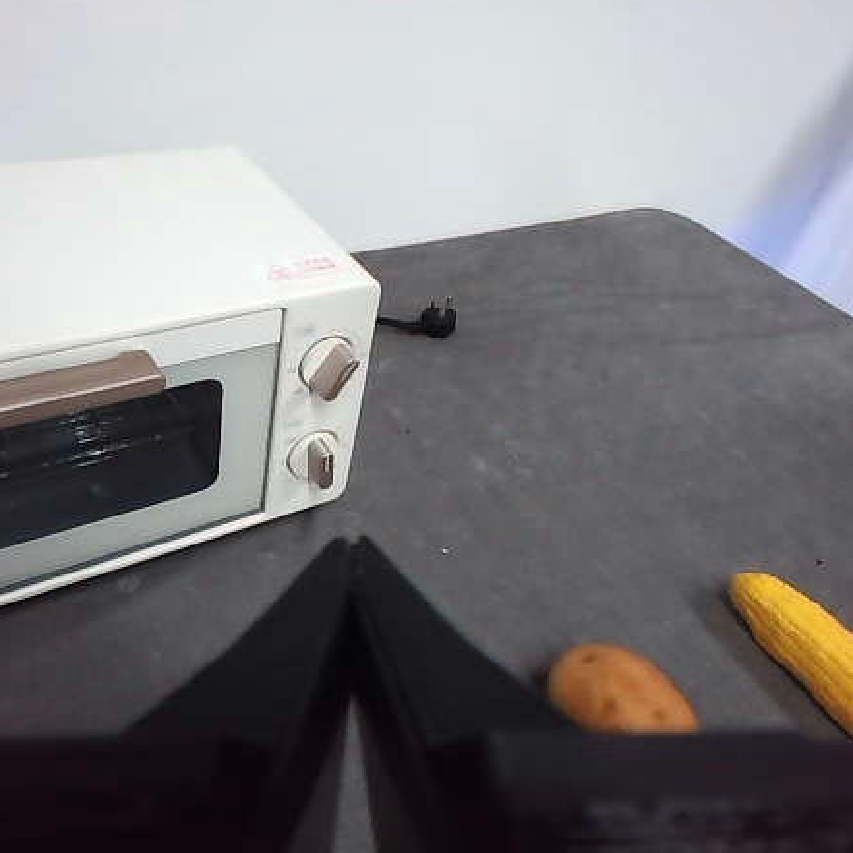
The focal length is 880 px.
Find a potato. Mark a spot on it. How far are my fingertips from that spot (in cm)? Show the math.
Where the fingertips would meet: at (356, 600), depth ~ 12.3 cm
Potato: at (623, 693), depth ~ 48.5 cm
Ahead = object depth - fingertip depth = 48.5 - 12.3 = 36.2 cm
Right of the fingertips ~ 15.0 cm
Down from the fingertips ~ 13.7 cm
Total distance = sqrt(ahead**2 + right**2 + down**2) = sqrt(36.2**2 + 15.0**2 + 13.7**2) = 41.5 cm
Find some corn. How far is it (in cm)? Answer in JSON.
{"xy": [823, 656], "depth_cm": 55.4}
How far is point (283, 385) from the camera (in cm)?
51.9
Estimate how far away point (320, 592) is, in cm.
10.9
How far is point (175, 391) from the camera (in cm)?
48.8
